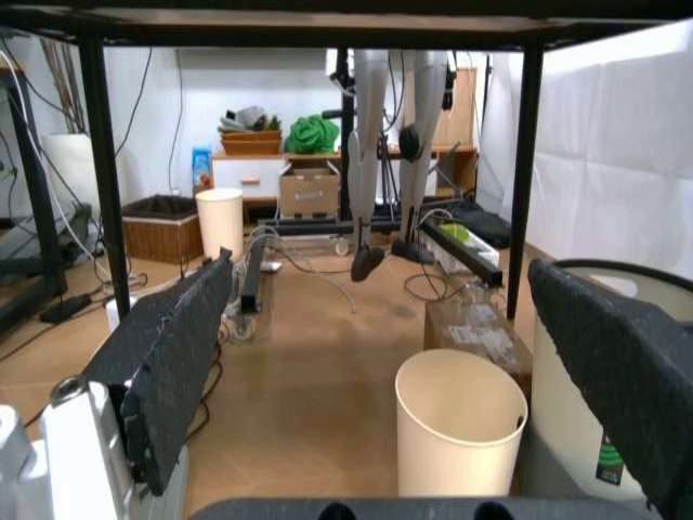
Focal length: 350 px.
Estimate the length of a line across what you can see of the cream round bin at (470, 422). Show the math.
Physical span ≈ 21.8 cm
Edges: (397, 422), (525, 422)
Apparent span = 525 - 397 = 128 px
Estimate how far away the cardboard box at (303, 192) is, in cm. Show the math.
Physical span ≈ 33.9 cm
Edges: (280, 192), (337, 192)
Apparent span = 337 - 280 = 57 px
Depth = focal length · physical span / apparent span = 350 · 33.9 / 57 = 208.2 cm
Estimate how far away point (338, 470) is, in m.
0.822
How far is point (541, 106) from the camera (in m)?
1.781
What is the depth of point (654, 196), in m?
1.276
